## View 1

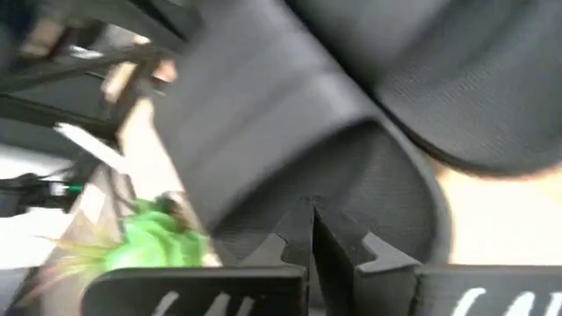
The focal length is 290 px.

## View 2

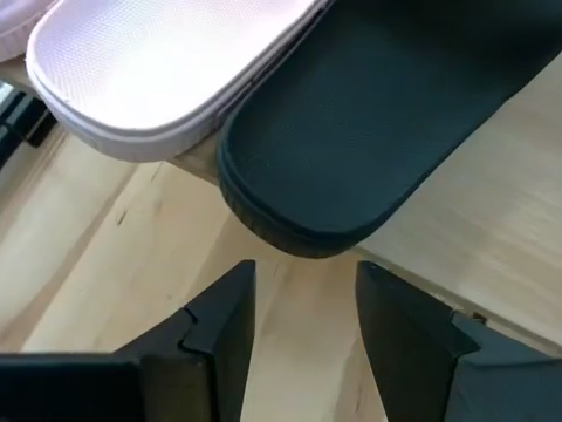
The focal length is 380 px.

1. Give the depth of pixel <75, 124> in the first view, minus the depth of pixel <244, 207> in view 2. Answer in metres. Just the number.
0.450
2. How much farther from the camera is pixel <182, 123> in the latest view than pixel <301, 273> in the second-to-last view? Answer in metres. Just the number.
0.112
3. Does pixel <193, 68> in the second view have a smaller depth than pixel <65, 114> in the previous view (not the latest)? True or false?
True.
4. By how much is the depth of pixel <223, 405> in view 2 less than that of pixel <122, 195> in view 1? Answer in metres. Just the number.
0.507
